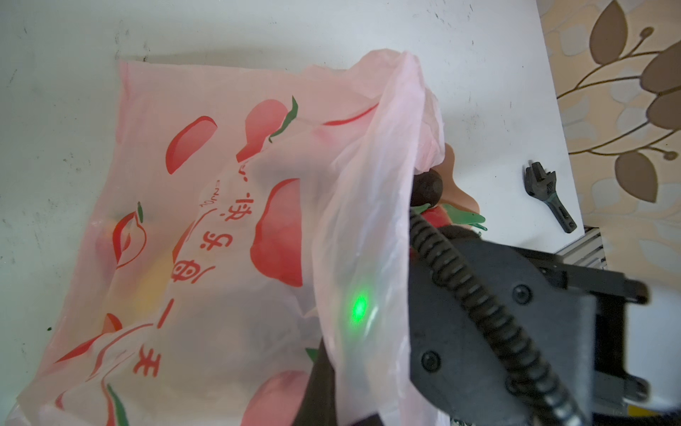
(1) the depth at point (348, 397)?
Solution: about 7.2cm
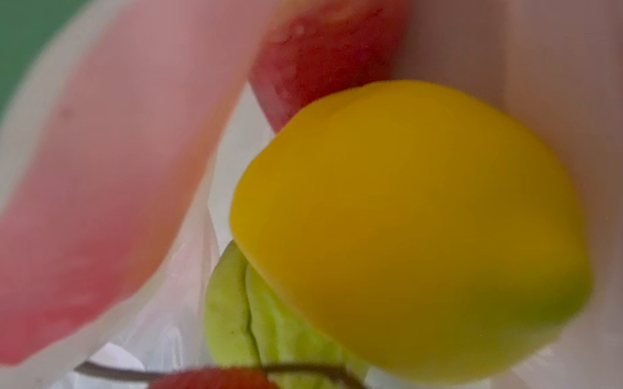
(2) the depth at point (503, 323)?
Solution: about 9.5cm
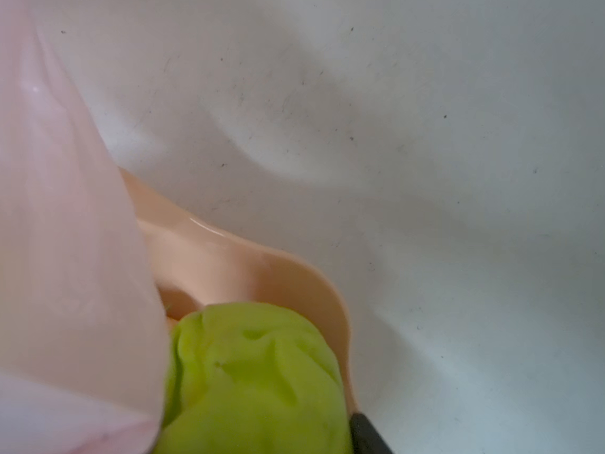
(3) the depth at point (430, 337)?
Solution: about 20.5cm
